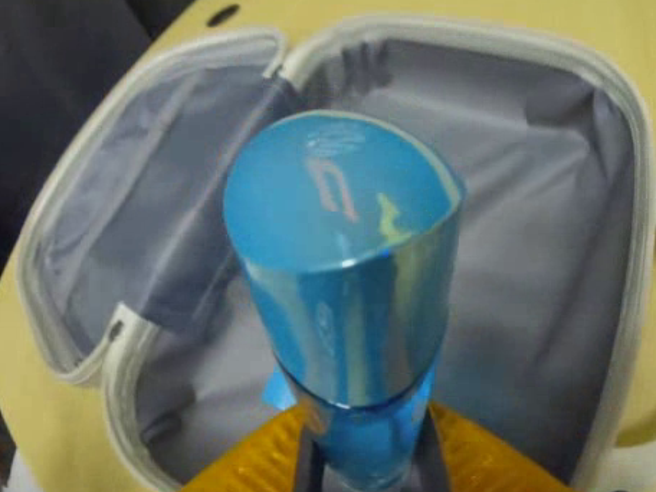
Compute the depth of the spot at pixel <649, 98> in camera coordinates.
The depth is 27.3 centimeters.
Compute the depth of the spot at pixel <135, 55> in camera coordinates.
The depth is 62.7 centimeters.
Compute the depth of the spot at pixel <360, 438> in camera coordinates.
The depth is 9.5 centimeters.
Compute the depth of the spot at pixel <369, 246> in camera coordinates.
The depth is 5.8 centimeters.
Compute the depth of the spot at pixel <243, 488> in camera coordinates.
The depth is 9.5 centimeters.
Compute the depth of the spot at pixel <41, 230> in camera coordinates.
The depth is 40.9 centimeters.
